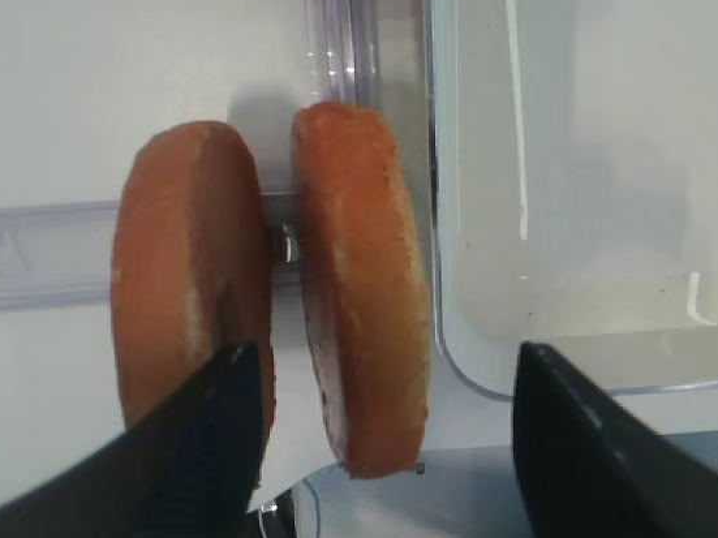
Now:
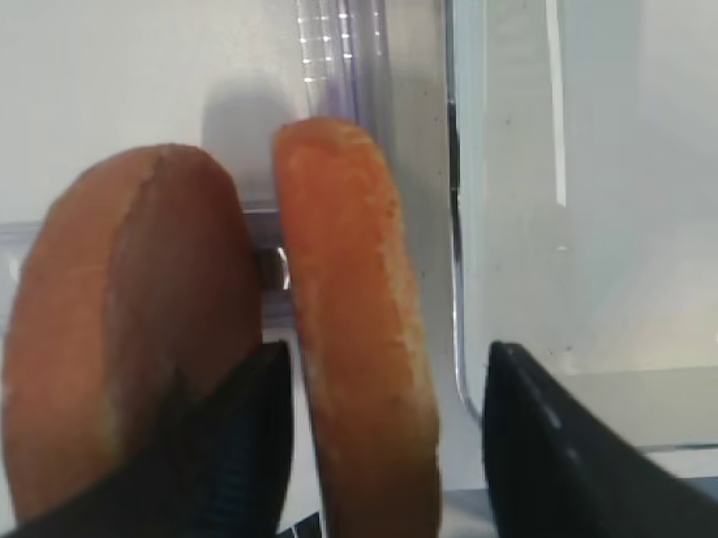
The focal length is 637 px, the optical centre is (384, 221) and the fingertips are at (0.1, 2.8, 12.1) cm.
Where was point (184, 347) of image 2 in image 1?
[229, 269]
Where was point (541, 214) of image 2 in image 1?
[506, 202]
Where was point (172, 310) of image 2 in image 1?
[223, 237]
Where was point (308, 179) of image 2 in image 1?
[330, 132]
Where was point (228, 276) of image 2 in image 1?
[252, 234]
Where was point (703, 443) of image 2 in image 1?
[640, 388]
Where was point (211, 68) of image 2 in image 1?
[237, 74]
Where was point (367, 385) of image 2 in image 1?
[377, 265]
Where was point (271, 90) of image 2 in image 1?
[285, 95]
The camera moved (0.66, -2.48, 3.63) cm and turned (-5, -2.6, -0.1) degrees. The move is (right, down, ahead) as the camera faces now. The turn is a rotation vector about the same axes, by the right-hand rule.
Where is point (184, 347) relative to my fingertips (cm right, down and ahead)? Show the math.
In image 1: (229, 269)
Lens distortion: small
Corrected for the turn = (229, 269) rotated by (5, 2.6, 0.1) degrees = (260, 213)
Parallax in y = 213 - 347 = -134 px
Pixels from centre = 213 - 221 = -8 px
Depth = (focal length * move down - pixels from centre * move ahead) / parallax = (637 * (-2.48) - (-8) * 3.63) / (-134) = (-1579.76 - (-29.04)) / (-134) = -1550.72 / (-134) = 11.6 cm
Right of the camera = (x - centre x) * depth / focal length = (184 - 384) * 11.6 / 637 = -3.6 cm
Down from the camera = (y - centre y) * depth / focal length = (347 - 221) * 11.6 / 637 = 2.3 cm
Offset = (right, down, depth) - fingertips = (-3.6, 2.3, 11.6) - (0.1, 2.8, 12.1) = (-3.7, -0.5, -0.5) cm
Between the fingers? maybe
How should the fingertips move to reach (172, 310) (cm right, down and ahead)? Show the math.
In image 1: (223, 237)
Lens distortion: small
Corrected for the turn = (223, 237) rotated by (5, 2.6, 0.1) degrees = (253, 181)
Parallax in y = 181 - 310 = -129 px
Pixels from centre = 181 - 221 = -40 px
Depth = (focal length * move down - pixels from centre * move ahead) / parallax = (637 * (-2.48) - (-40) * 3.63) / (-129) = (-1579.76 - (-145.2)) / (-129) = -1434.56 / (-129) = 11.1 cm
Right of the camera = (x - centre x) * depth / focal length = (172 - 384) * 11.1 / 637 = -3.7 cm
Down from the camera = (y - centre y) * depth / focal length = (310 - 221) * 11.1 / 637 = 1.6 cm
Offset = (right, down, depth) - fingertips = (-3.7, 1.6, 11.1) - (0.1, 2.8, 12.1) = (-3.8, -1.2, -1.0) cm
Between the fingers? maybe
